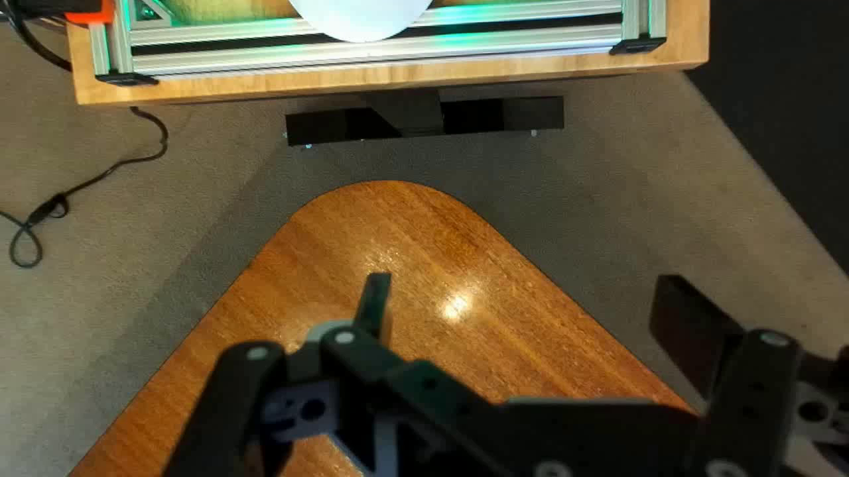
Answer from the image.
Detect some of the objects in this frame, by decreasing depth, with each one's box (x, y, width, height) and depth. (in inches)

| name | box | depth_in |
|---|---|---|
| black cable | [0, 107, 169, 161] | 54.5 |
| aluminum profile frame | [90, 0, 576, 79] | 18.1 |

